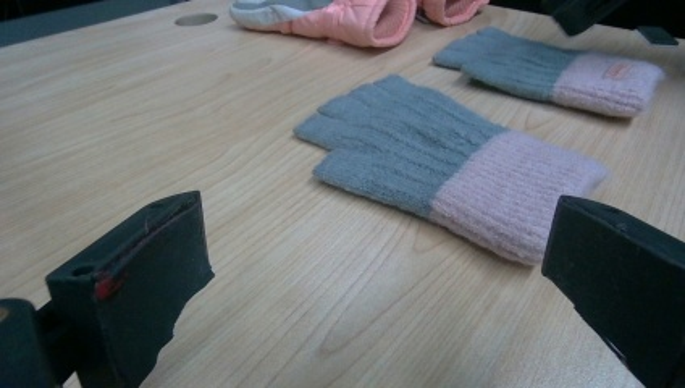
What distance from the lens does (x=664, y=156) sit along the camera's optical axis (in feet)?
0.656

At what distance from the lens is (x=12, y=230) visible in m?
0.171

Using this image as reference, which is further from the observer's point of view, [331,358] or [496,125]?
[496,125]

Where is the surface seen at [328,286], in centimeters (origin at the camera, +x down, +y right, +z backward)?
(3.8, -0.6, -14.3)

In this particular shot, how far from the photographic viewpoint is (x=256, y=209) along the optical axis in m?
0.177

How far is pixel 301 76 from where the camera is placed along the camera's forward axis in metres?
0.290

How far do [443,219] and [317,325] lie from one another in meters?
0.073

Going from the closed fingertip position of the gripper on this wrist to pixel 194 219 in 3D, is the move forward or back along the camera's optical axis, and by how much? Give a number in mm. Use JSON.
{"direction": "back", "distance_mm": 29}

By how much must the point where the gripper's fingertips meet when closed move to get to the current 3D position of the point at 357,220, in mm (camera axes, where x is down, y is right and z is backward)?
(5, -2, -56)

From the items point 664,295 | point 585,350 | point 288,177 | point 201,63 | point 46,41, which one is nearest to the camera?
point 664,295

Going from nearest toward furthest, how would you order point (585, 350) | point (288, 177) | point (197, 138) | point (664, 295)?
1. point (664, 295)
2. point (585, 350)
3. point (288, 177)
4. point (197, 138)

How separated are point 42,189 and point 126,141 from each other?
0.054 metres

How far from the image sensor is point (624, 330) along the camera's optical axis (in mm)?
68

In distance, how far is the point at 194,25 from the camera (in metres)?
0.402

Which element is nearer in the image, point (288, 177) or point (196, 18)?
point (288, 177)

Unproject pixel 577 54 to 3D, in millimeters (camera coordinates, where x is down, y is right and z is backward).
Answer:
(-110, 185, -274)

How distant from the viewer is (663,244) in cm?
6.4

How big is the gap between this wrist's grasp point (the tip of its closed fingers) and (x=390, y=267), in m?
0.044

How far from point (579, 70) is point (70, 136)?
0.360 m

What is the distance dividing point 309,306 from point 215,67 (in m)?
0.255

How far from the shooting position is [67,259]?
0.513 ft

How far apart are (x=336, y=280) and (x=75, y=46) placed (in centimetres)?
40.2

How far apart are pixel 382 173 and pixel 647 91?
0.190 meters

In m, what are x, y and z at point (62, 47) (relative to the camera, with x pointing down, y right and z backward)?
(-0.153, -0.293, -0.363)

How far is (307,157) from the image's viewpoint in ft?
0.683

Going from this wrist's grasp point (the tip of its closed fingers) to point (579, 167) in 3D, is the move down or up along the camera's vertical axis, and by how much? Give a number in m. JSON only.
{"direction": "up", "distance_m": 0.020}

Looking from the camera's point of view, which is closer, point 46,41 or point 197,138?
point 197,138
